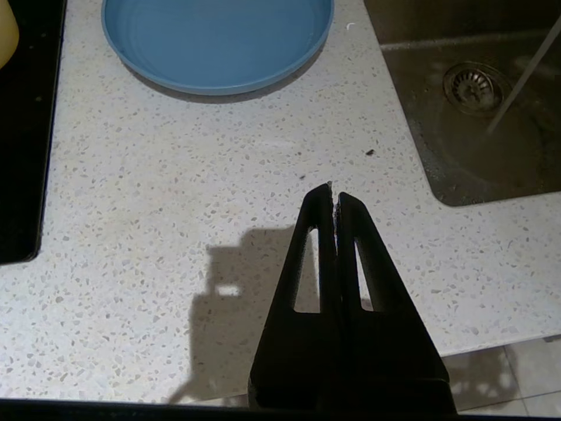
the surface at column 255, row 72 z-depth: 0.326 m
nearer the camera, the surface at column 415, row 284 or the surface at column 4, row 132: the surface at column 415, row 284
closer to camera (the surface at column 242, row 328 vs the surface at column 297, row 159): the surface at column 242, row 328
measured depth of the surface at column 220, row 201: 0.284 m
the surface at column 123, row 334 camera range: 0.241 m
